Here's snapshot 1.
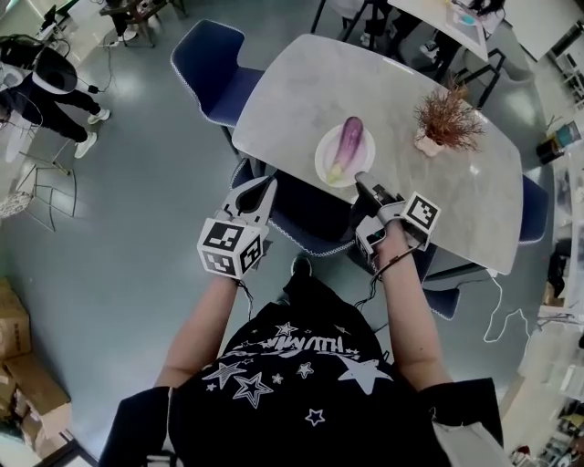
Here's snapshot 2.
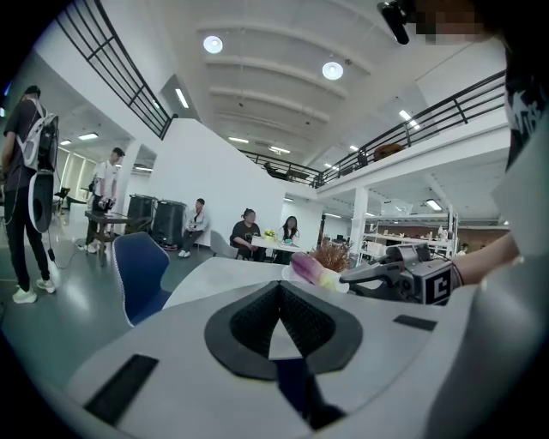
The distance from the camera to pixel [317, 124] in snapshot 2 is 5.48 metres.
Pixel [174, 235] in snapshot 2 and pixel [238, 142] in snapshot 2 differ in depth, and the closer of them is pixel [174, 235] in snapshot 2.
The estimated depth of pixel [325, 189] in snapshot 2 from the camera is 4.76 metres.
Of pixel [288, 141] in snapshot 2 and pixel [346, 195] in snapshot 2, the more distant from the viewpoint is pixel [288, 141] in snapshot 2.
